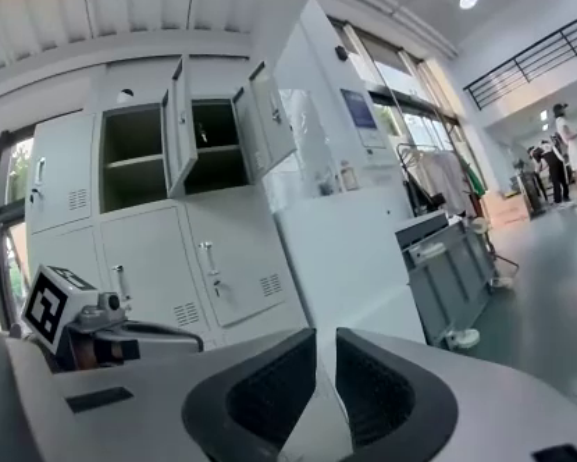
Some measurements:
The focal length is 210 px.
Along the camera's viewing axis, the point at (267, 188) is 2.8ft out.
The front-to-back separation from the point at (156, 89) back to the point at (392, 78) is 5.5ft.
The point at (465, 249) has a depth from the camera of 3.9ft.
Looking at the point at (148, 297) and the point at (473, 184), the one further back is the point at (473, 184).
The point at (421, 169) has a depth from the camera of 6.3ft.
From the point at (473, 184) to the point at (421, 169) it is 2.2ft.
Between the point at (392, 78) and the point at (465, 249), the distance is 10.8ft.
